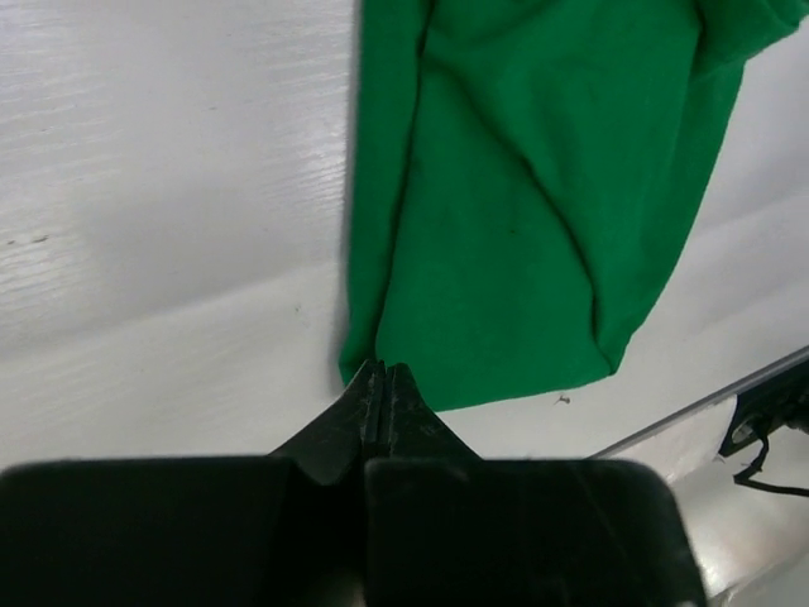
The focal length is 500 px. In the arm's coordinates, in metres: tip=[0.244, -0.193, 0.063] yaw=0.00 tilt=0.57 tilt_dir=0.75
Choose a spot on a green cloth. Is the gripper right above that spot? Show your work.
Green cloth: pixel (540, 135)
Spot straight below the gripper: (333, 289)
Gap right in the picture ≈ 0.074 m
Gap up in the picture ≈ 0.055 m
Picture right, in the arm's axes = (cos(yaw), sin(yaw)) = (cos(0.00), sin(0.00)) = (1.000, 0.000)
Picture up, in the arm's axes = (-sin(yaw), cos(yaw)) = (0.000, 1.000)
Move = gap right * picture right + gap up * picture up = 0.074 * (1.000, 0.000) + 0.055 * (0.000, 1.000) = (0.074, 0.055) m
Target = tip + move = (0.244, -0.193) + (0.074, 0.055) = (0.318, -0.138) m
Length of the move = sqrt(0.074^2 + 0.055^2) = 0.092 m
Lined up (within 0.02 m)? 0.092 >= 0.02, so no
